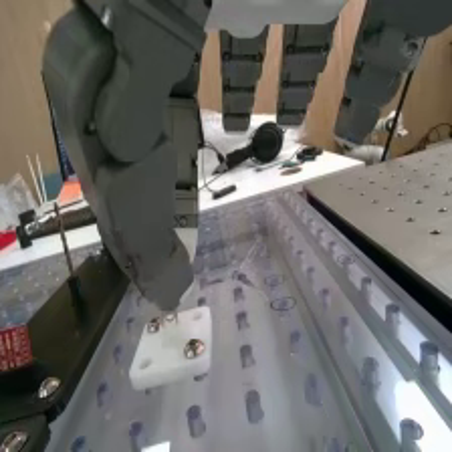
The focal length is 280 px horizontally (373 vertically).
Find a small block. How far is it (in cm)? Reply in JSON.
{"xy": [162, 354], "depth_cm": 14.0}
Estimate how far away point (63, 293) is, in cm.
23.3
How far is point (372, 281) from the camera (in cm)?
15.9
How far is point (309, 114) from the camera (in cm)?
240.3
